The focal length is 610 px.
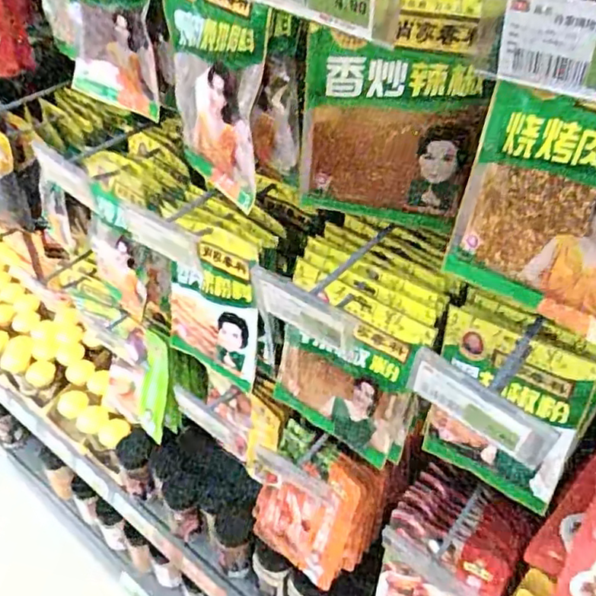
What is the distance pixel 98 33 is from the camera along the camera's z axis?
1.839 feet

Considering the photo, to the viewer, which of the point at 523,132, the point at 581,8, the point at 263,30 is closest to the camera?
the point at 581,8

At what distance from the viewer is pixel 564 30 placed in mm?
243

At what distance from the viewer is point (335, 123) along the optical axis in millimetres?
464

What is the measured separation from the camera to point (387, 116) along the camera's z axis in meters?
0.445

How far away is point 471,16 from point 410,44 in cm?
4.2

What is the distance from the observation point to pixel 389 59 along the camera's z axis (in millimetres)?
412

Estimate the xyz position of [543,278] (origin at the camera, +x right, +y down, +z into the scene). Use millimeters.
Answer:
(151, -12, 376)

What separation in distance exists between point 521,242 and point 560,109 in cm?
8.2

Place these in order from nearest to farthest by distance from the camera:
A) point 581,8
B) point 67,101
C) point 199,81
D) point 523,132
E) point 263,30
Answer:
point 581,8, point 523,132, point 263,30, point 199,81, point 67,101

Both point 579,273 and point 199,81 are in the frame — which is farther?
point 199,81

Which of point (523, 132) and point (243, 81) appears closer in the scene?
point (523, 132)

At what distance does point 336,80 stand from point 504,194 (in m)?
0.151

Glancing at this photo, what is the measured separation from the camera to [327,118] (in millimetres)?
464

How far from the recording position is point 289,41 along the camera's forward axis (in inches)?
16.92

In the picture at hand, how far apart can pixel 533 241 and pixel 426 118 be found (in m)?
0.127

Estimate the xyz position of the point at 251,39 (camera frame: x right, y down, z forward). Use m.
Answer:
(-0.032, -0.181, 0.417)

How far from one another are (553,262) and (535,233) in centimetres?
2.1

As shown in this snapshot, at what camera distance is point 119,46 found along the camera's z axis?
55.5 cm

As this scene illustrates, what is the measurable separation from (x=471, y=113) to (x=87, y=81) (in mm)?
405

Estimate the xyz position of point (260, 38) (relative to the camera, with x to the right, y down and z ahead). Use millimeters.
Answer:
(-26, -179, 413)

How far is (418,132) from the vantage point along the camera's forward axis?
44.5 cm

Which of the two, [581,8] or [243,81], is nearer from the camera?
[581,8]
